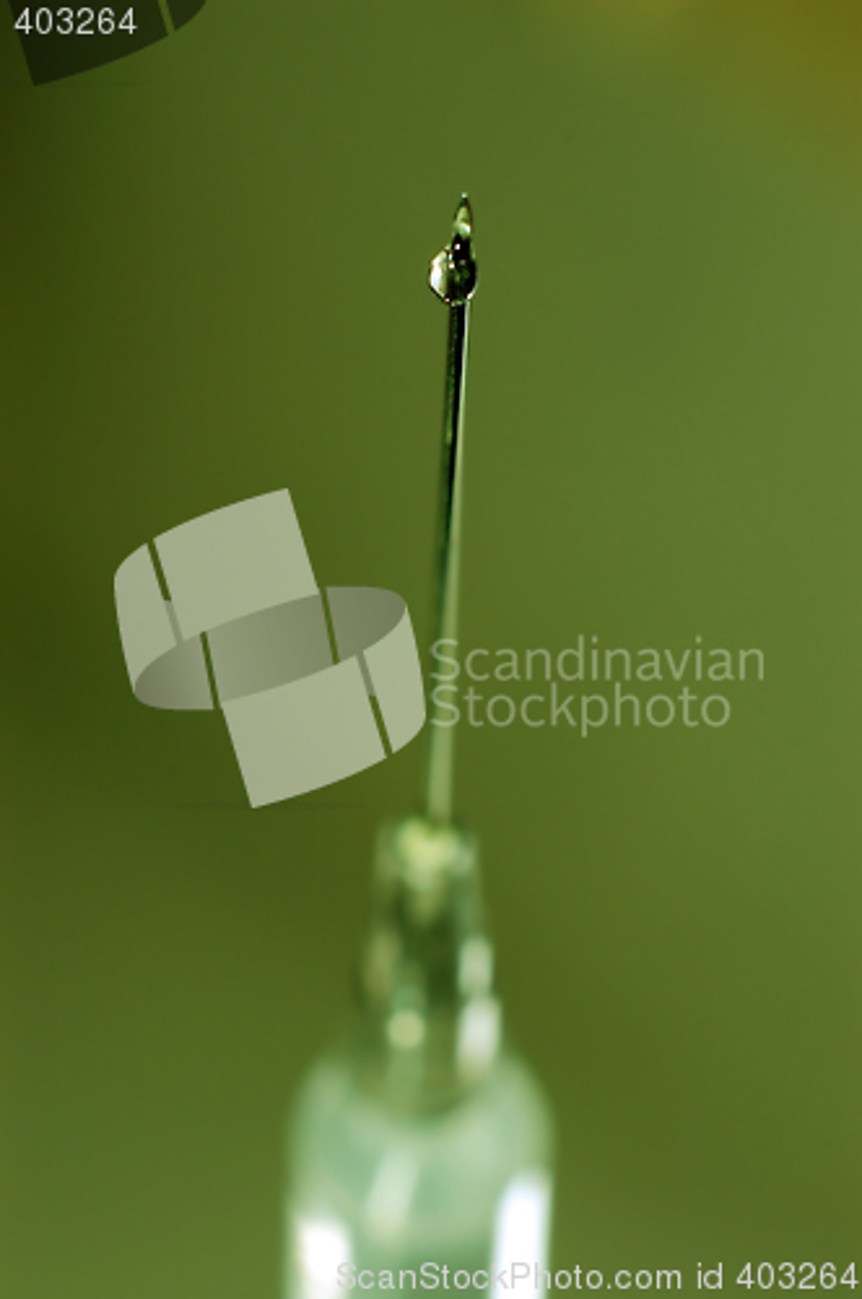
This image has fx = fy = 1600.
Prompt: Estimate depth: the metal needle at (447, 533).
Response: 2.3 inches.

